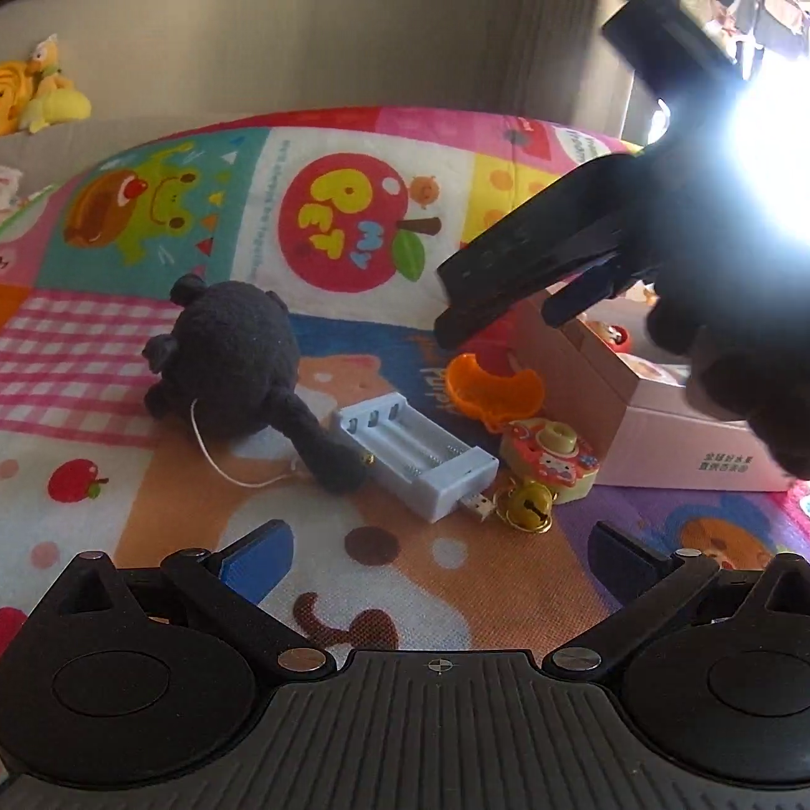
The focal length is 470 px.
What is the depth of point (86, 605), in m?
0.069
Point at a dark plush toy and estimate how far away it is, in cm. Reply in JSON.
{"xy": [232, 356], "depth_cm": 19.1}
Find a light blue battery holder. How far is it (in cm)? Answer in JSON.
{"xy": [419, 455], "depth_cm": 23.0}
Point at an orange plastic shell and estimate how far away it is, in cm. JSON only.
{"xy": [493, 387], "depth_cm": 27.9}
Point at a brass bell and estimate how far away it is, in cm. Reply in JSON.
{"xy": [528, 508], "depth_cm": 20.4}
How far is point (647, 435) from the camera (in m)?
0.236
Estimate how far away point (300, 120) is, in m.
0.380
